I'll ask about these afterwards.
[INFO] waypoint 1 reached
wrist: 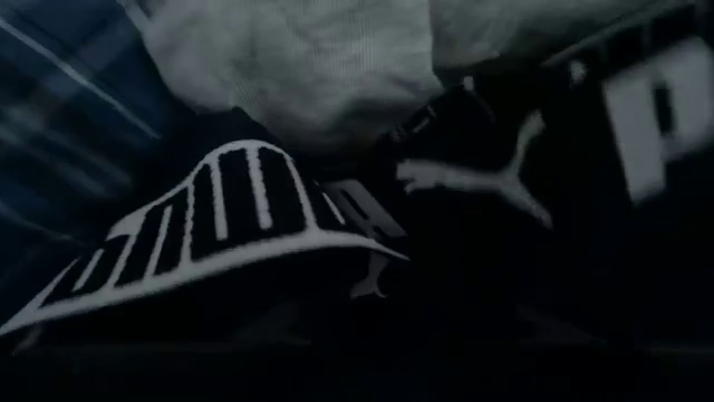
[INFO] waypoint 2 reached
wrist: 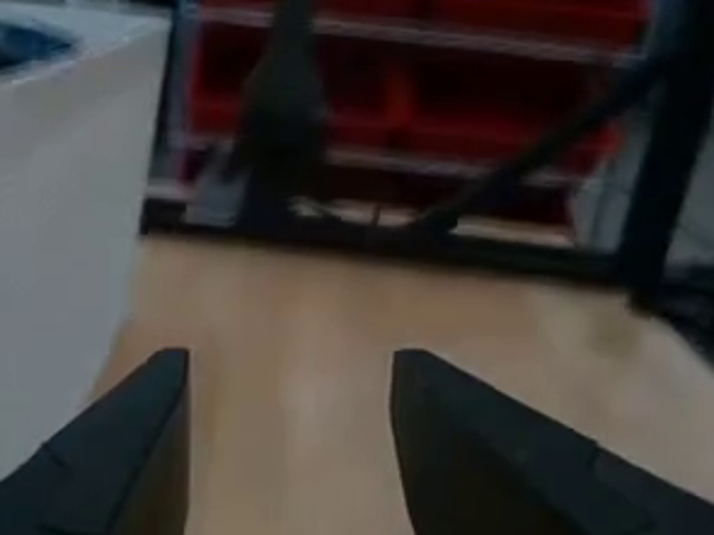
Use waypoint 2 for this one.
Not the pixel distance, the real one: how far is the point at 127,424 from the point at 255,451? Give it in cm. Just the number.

37.6

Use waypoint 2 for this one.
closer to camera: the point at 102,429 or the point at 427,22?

point at 102,429

